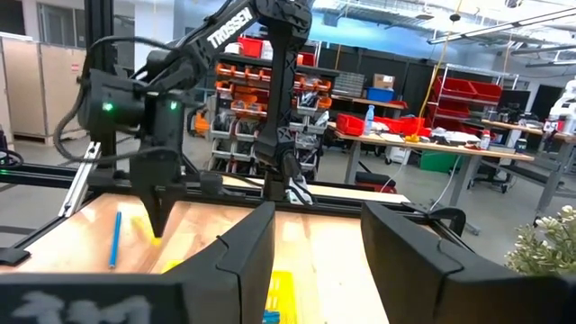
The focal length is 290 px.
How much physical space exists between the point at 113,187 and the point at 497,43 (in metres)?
5.923

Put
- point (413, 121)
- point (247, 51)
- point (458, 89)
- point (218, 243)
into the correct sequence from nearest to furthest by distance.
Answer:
point (218, 243), point (247, 51), point (413, 121), point (458, 89)

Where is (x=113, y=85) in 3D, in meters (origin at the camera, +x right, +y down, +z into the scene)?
(-0.222, -0.099, 0.364)

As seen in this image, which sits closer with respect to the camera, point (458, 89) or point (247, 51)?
point (247, 51)

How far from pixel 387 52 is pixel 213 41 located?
4590mm

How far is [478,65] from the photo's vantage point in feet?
15.742

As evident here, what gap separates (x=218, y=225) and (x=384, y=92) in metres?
4.078

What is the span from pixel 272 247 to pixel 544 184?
4003 millimetres

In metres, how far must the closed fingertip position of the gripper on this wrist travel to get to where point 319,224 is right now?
0.504

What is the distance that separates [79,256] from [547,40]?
6332mm

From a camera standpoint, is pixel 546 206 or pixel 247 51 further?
pixel 546 206

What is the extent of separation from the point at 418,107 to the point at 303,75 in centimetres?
302.6

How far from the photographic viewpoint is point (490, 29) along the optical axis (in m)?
4.339

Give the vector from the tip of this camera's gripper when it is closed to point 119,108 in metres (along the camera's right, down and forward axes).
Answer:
(-0.227, -0.088, 0.257)

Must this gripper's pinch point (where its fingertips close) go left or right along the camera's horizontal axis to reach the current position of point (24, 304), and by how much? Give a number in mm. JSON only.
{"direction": "left", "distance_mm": 43}

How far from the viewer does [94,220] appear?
49.4 cm

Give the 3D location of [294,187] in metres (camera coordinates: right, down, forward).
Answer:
(0.011, 0.054, 0.651)

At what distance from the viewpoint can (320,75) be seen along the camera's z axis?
218.3cm

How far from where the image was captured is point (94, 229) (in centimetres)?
47.1

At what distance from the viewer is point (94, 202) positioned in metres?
0.552

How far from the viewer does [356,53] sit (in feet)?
14.530

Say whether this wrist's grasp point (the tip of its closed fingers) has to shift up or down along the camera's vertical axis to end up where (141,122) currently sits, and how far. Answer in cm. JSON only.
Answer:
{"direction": "up", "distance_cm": 7.4}

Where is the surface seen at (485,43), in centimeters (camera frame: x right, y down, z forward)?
(320.8, -196.1, 471.0)

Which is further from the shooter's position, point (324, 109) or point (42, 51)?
point (42, 51)

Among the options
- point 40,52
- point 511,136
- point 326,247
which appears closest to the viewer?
point 326,247

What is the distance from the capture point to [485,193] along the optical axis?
379.6cm

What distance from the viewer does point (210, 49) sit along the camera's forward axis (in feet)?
1.437
